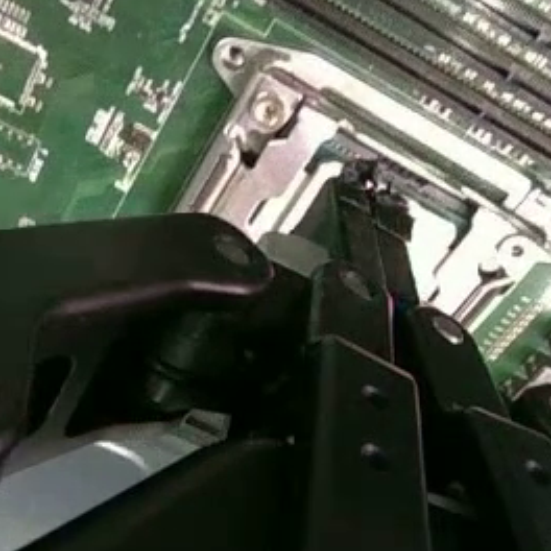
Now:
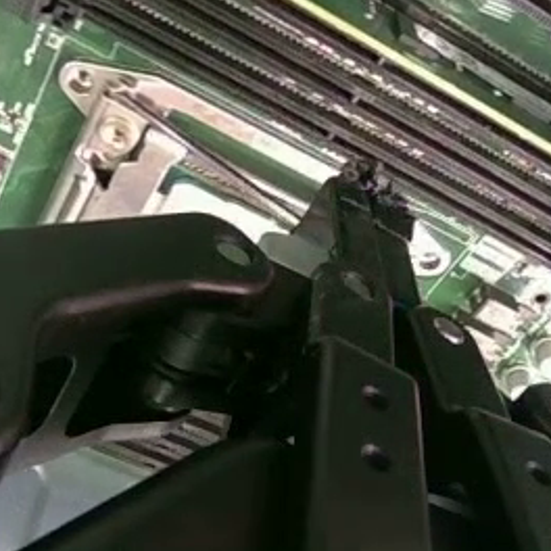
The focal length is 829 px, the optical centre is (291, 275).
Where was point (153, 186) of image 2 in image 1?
[300, 166]
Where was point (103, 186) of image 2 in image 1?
[248, 166]
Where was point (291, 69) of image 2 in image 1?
[447, 46]
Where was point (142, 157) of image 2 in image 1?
[293, 135]
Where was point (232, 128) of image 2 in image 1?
[382, 107]
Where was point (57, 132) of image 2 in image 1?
[202, 111]
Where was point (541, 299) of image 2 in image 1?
out of view
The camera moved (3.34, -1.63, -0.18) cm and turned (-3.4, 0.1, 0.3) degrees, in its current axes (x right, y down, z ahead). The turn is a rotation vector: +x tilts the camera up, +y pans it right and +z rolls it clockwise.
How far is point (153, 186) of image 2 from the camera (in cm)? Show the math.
Match in image 1: (300, 166)
Lens distortion: small
Corrected for the turn = (300, 166) rotated by (3.4, -0.1, -0.3) degrees = (298, 115)
Disparity in x = 298 - 153 = 145 px
Pixels from centre = 298 - 291 = 7 px
Depth = (focal length × move right - pixels from centre × move ahead) / disparity = (829 × 3.34 - 7 × (-0.18)) / 145 = (2768.86 - (-1.26)) / 145 = 2770.12 / 145 = 19.1 cm
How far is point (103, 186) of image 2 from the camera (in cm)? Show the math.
Match in image 1: (248, 166)
Lens distortion: small
Corrected for the turn = (248, 166) rotated by (3.4, -0.1, -0.3) degrees = (245, 116)
Disparity in x = 245 - 103 = 142 px
Pixels from centre = 245 - 291 = -46 px
Depth = (focal length × move right - pixels from centre × move ahead) / disparity = (829 × 3.34 - (-46) × (-0.18)) / 142 = (2768.86 - 8.28) / 142 = 2760.58 / 142 = 19.4 cm
